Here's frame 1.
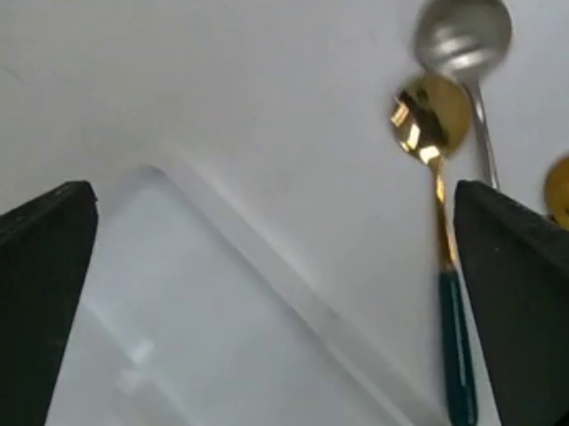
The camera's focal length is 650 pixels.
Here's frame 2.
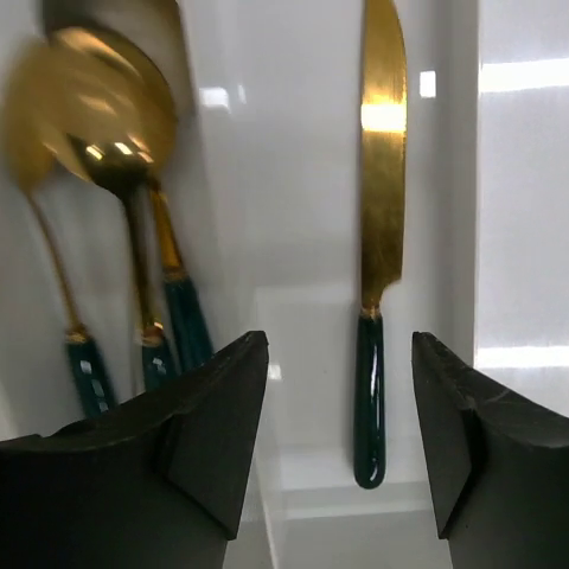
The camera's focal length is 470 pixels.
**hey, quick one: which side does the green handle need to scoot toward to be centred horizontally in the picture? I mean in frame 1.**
left

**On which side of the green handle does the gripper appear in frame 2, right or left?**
left

